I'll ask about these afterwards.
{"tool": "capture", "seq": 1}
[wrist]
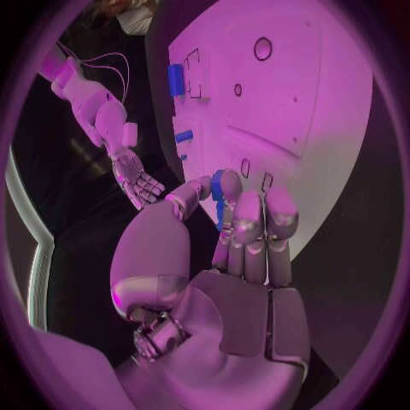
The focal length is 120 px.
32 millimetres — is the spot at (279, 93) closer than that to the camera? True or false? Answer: False.
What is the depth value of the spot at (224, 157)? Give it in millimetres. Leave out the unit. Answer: 189
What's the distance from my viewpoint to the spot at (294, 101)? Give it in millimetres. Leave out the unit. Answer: 69
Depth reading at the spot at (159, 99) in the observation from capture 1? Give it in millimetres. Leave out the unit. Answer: 378
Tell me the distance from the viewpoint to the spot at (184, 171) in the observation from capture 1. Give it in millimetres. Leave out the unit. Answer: 381
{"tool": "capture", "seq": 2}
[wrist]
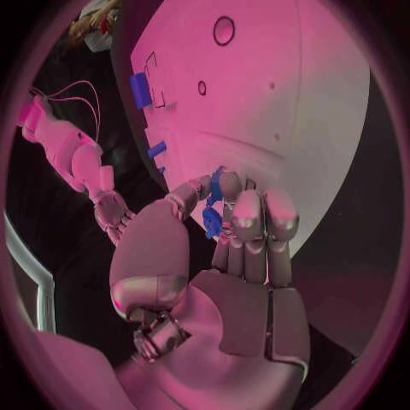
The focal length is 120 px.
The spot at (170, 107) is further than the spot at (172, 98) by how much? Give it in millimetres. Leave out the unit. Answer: 23
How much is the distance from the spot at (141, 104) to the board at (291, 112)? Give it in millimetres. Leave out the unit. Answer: 245
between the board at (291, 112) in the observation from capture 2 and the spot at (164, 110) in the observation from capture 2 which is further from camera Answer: spot at (164, 110) in the observation from capture 2
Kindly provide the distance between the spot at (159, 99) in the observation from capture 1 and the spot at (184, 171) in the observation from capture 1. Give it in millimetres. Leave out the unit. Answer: 285
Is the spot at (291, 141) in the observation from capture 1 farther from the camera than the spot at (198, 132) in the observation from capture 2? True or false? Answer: False.
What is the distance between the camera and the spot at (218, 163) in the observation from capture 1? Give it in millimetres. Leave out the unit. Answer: 211
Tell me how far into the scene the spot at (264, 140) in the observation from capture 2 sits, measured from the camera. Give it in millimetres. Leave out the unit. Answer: 82
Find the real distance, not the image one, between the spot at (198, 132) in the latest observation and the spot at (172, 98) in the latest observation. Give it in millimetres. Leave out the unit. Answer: 60
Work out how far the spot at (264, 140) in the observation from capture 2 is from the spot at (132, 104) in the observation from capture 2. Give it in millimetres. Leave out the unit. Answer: 441
